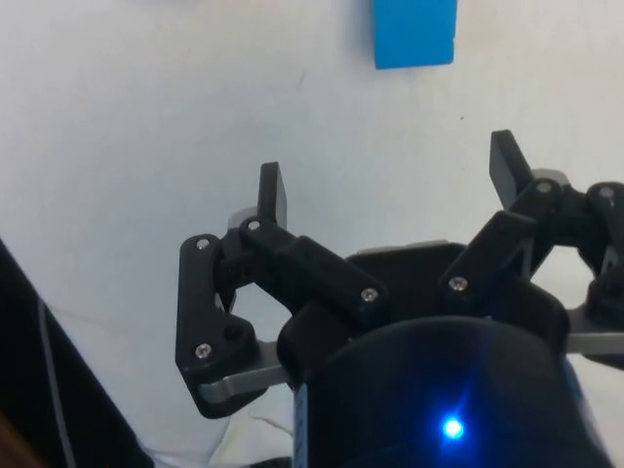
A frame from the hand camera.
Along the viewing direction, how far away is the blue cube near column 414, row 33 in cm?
The depth is 35.9 cm.
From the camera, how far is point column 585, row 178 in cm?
The depth is 48.1 cm.
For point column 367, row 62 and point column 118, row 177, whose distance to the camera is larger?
I think point column 118, row 177.
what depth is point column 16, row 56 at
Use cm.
Looks like 43.5 cm.
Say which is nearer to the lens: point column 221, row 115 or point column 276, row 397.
Point column 221, row 115, I think.
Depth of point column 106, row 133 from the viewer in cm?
47.4 cm.
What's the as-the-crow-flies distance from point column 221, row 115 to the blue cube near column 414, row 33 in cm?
My estimate is 16.7 cm.
